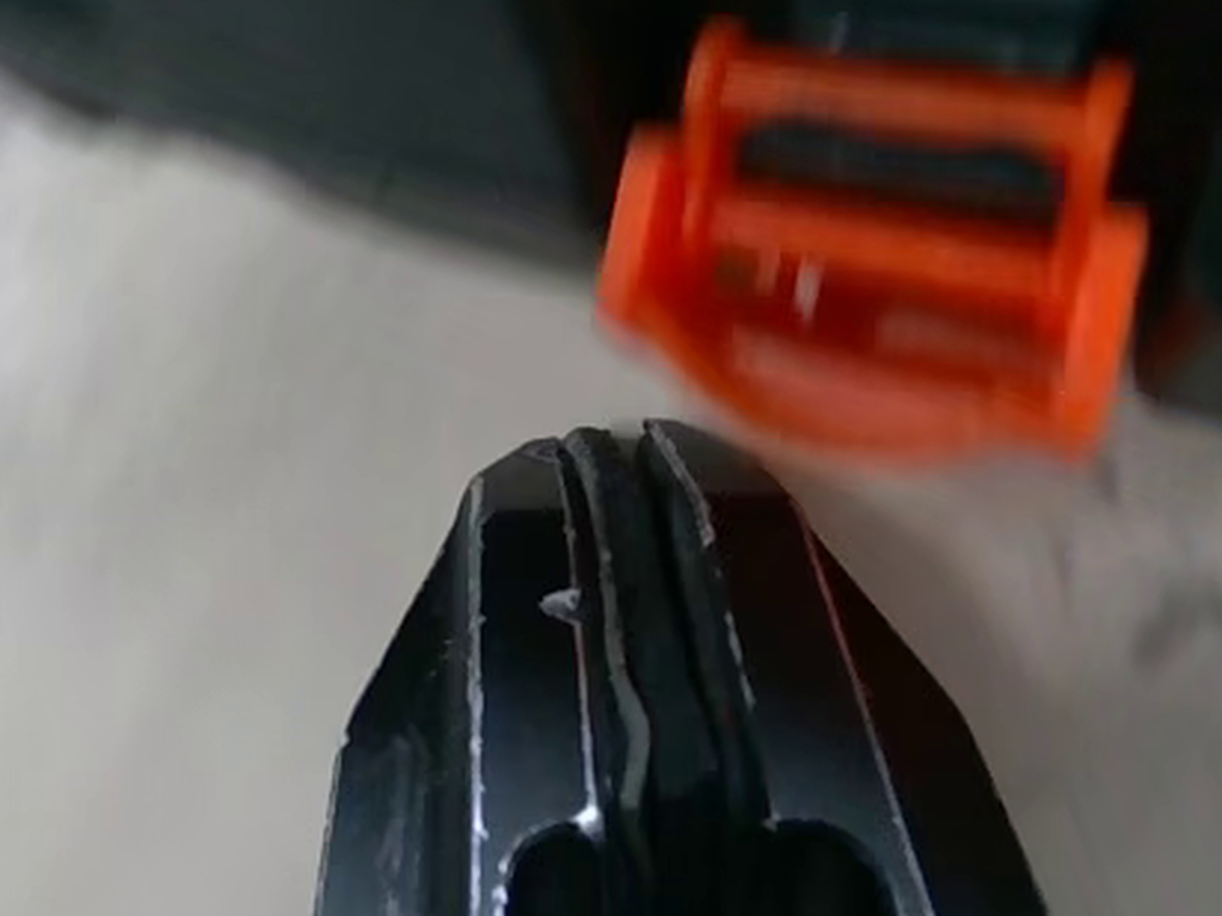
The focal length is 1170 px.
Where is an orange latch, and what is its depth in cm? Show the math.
Pixel: (879, 241)
Endpoints: (611, 219), (1139, 275)
Apparent span = √((1139 − 611)² + (275 − 219)²) = 531 px
Actual span ≈ 2.9 cm
Distance = focal length × actual span / apparent span = 1170 × 2.9 / 531 = 6.4 cm
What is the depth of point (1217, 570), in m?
0.078
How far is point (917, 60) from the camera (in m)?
0.063
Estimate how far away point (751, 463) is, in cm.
7.8
